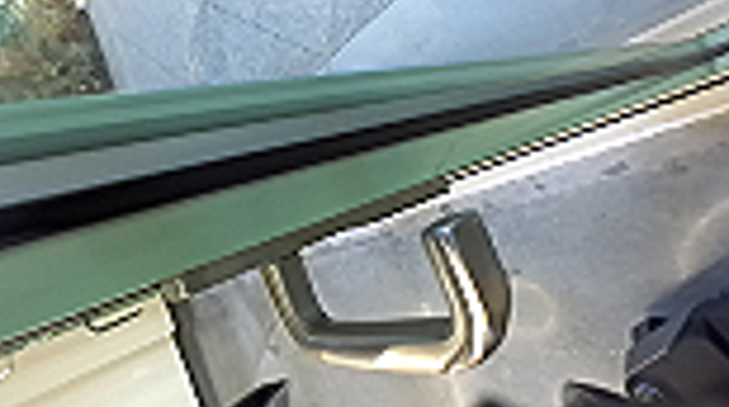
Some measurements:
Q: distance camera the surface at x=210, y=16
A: 140.2 centimetres
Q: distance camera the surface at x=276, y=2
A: 119.5 centimetres
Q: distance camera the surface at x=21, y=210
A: 11.5 centimetres
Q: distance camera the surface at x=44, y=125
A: 13.8 centimetres
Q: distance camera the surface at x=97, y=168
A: 13.3 centimetres
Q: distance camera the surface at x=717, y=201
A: 90.8 centimetres
